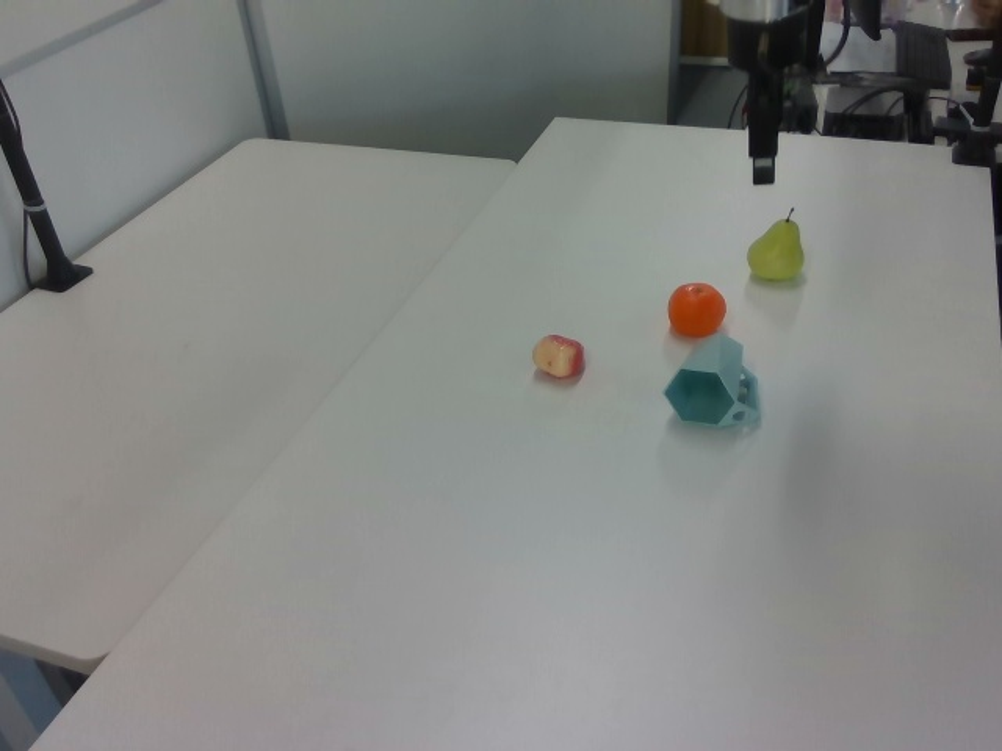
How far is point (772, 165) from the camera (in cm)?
97.2
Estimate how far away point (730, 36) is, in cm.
92.4
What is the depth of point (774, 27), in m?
0.892
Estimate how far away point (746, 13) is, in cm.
88.4
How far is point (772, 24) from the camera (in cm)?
90.5
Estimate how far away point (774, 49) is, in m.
0.905
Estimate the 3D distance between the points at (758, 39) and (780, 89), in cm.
6.5
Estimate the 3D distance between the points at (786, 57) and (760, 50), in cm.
2.7
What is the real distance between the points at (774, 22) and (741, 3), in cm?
4.6
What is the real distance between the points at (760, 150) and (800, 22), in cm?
12.2
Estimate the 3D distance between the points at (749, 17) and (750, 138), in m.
0.111
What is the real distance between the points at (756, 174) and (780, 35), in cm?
13.9
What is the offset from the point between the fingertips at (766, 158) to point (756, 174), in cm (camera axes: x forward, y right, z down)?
-4.7, -2.3, 2.7
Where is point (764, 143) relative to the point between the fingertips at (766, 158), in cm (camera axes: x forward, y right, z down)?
-7.9, -2.3, 0.2
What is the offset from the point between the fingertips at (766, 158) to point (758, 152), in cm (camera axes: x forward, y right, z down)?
-8.2, -3.1, 1.3
